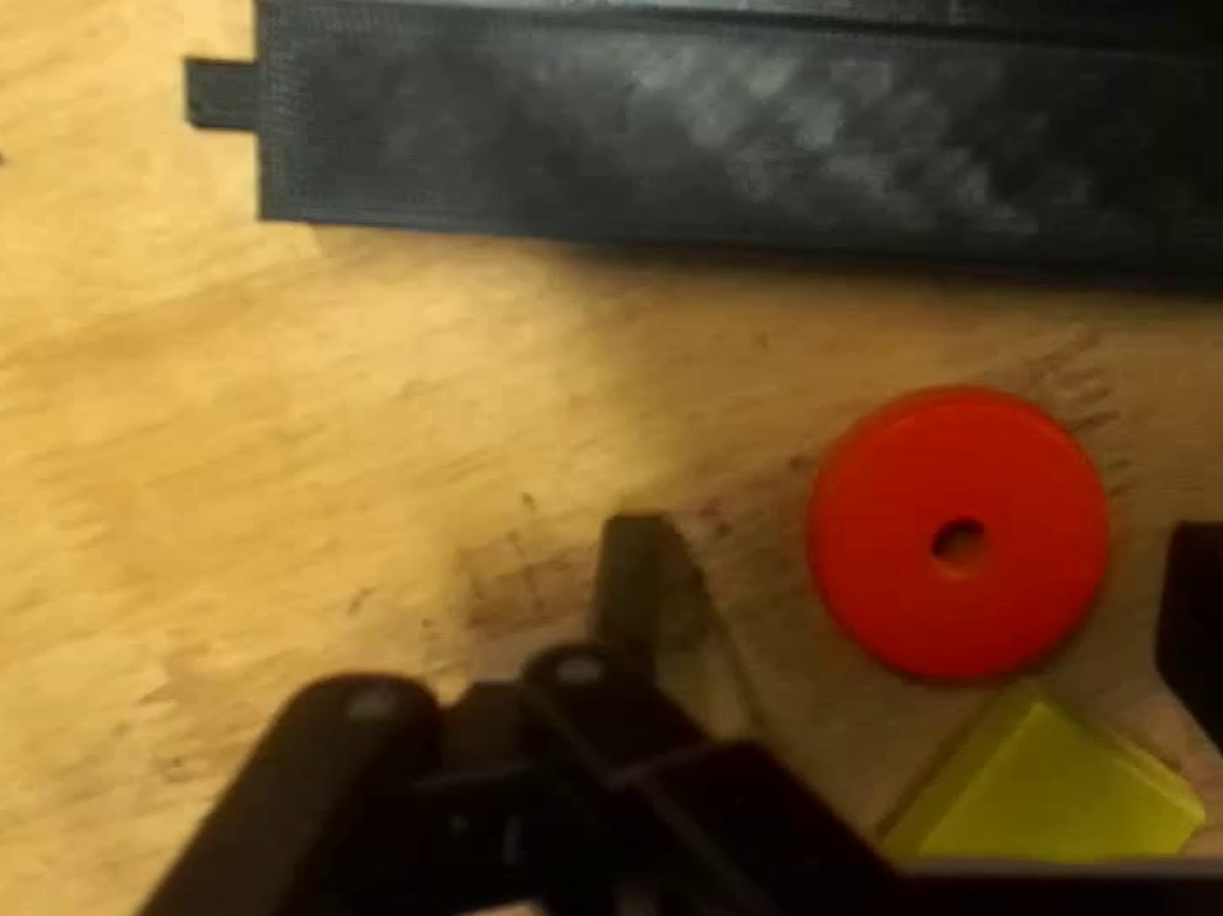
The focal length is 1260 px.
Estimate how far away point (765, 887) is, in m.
0.085
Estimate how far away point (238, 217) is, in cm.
15.5
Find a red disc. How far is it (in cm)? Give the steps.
Location: (960, 507)
Edge pixels: (808, 532), (1108, 532)
Span in pixels = 1108 - 808 = 300 px
Actual span: about 3.6 cm
Distance = focal length * actual span / span in pixels = 1260 * 3.6 / 300 = 15.1 cm
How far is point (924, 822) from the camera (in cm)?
16.5
